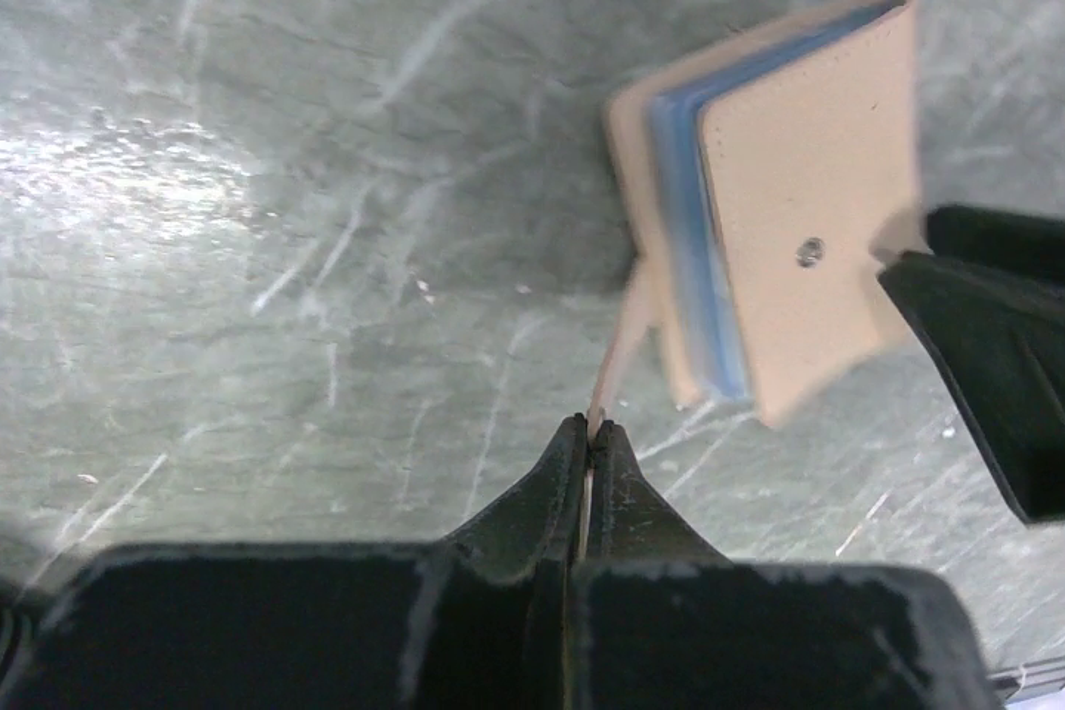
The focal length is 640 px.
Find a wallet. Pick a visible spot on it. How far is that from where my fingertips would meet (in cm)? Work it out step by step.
Where the fingertips would meet: pixel (597, 434), depth ≈ 14.9 cm
Wallet: pixel (762, 136), depth ≈ 14.2 cm
Forward = object depth - fingertip depth = 14.2 - 14.9 = -0.7 cm
Right of the fingertips ≈ 3.7 cm
Down from the fingertips ≈ -6.7 cm
Distance = √(forward² + right² + down²) = √((-0.7)² + 3.7² + (-6.7)²) = 7.7 cm
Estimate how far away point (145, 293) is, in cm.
14.0
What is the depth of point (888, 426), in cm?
28.7
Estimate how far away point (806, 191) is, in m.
0.156
